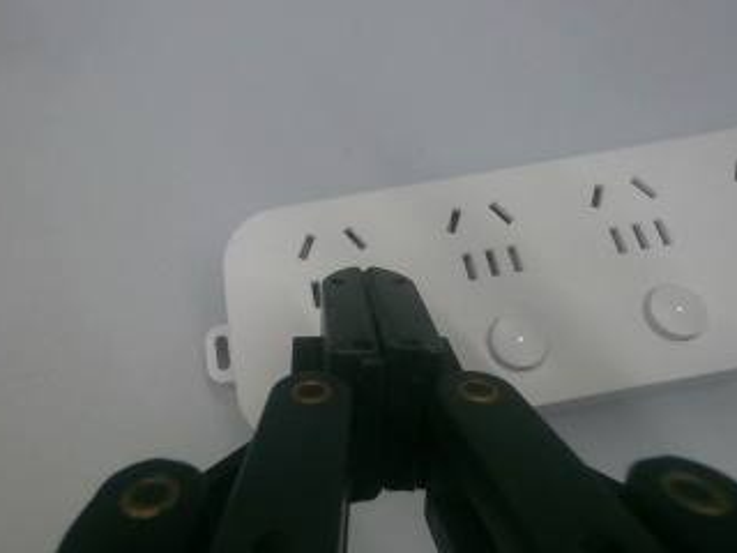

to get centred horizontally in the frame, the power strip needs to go left.
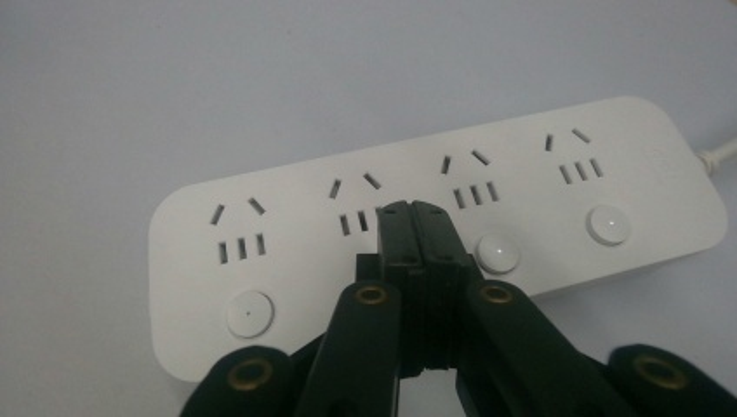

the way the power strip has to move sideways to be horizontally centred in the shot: left.
